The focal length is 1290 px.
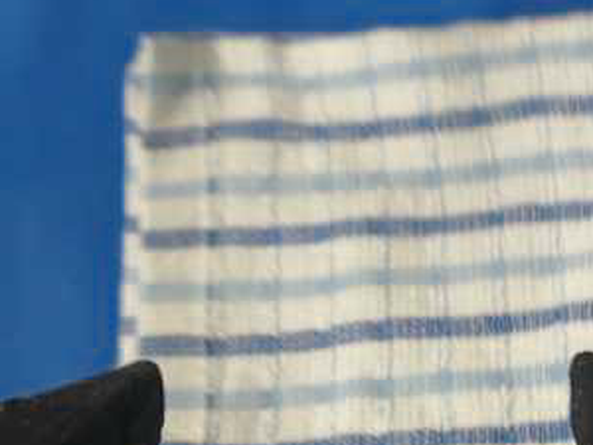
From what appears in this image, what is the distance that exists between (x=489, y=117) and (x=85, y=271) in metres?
0.106

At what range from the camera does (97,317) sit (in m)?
0.314

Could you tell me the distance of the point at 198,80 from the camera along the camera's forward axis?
1.088 ft

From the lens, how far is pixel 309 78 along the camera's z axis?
1.068 feet

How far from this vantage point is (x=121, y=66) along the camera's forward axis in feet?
1.148

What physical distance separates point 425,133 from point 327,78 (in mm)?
31

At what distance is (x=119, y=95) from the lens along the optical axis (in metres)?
0.345

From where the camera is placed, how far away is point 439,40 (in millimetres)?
323

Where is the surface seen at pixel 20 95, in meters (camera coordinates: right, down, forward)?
(-0.074, -0.034, 0.353)

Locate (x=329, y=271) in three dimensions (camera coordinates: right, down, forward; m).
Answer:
(0.008, 0.011, 0.300)

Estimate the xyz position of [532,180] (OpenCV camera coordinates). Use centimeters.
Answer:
(5.5, -1.0, 29.9)

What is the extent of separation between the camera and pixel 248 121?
0.322m

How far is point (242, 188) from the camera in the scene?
0.313 m

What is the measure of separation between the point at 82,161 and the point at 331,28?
7.3 centimetres

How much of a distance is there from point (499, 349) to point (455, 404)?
0.053 feet

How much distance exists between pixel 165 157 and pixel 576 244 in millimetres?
103

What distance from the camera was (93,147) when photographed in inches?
13.36

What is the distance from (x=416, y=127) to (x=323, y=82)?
2.8cm
